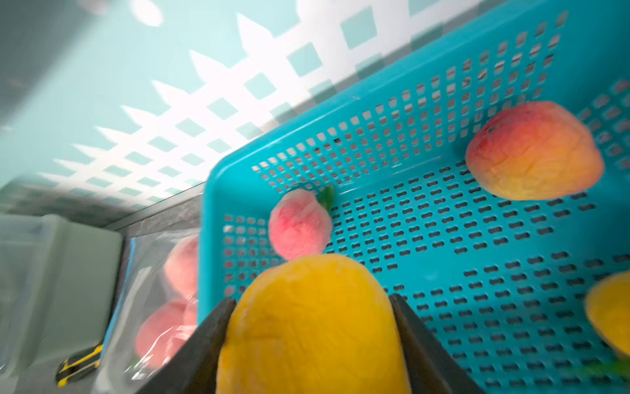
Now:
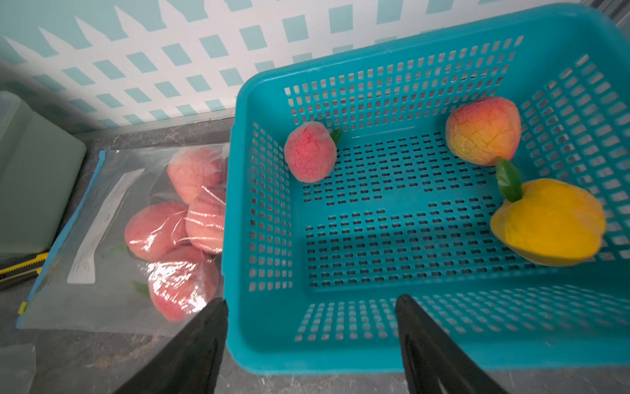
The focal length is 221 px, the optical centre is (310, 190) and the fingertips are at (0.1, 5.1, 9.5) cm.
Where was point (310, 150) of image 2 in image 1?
[290, 236]
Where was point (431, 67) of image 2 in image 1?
[424, 95]
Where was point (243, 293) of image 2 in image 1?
out of view
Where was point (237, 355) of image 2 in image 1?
out of view
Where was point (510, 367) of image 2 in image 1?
out of view
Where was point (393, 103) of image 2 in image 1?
[387, 145]
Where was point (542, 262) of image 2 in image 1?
out of view
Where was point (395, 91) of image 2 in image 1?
[384, 133]
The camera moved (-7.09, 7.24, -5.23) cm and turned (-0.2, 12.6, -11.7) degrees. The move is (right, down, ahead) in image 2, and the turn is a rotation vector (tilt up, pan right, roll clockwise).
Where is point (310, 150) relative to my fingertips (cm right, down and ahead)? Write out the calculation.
In image 1: (290, 236)
Lens distortion: small
Corrected for the turn = (290, 236) rotated by (0.2, -12.6, 11.7) degrees = (230, 227)
Disparity in x = 230 - 310 = -80 px
Pixels from centre = 230 - 310 = -80 px
Depth = (focal length * move right - pixels from centre * move ahead) / disparity = (221 * (-7.09) - (-80) * (-5.23)) / (-80) = (-1566.89 - 418.4) / (-80) = -1985.29 / (-80) = 24.8 cm
Right of the camera ≈ 0.0 cm
Down from the camera ≈ -4.3 cm
Offset = (right, down, depth) - fingertips = (0.0, -4.3, 24.8) - (0.1, 5.1, 9.5) = (-0.1, -9.4, 15.3) cm
Between the fingers? no
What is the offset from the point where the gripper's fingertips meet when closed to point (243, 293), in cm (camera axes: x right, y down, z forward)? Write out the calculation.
In image 1: out of view, so can't triangulate
Depth ≈ 17.8 cm
Right of the camera ≈ -5.4 cm
Down from the camera ≈ 7.7 cm
Offset = (right, down, depth) - fingertips = (-5.4, 7.7, 17.8) - (0.1, 5.1, 9.5) = (-5.5, 2.6, 8.3) cm
Between the fingers? no
